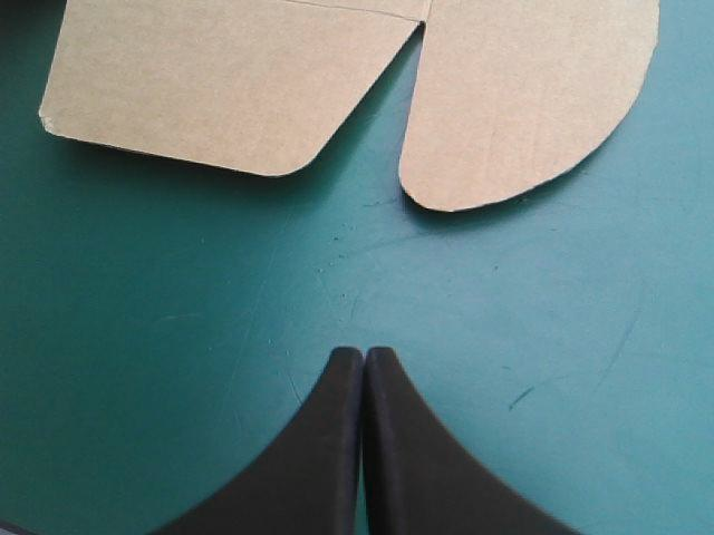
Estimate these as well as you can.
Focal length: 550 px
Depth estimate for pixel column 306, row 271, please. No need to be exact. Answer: Estimated at 8 in.
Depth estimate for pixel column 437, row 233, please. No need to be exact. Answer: Estimated at 8 in.
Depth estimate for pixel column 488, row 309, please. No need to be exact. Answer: Estimated at 8 in.
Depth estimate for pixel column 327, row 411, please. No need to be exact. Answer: Estimated at 4 in.
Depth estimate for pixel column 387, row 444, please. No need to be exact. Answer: Estimated at 3 in.
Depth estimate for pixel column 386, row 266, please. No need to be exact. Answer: Estimated at 8 in.
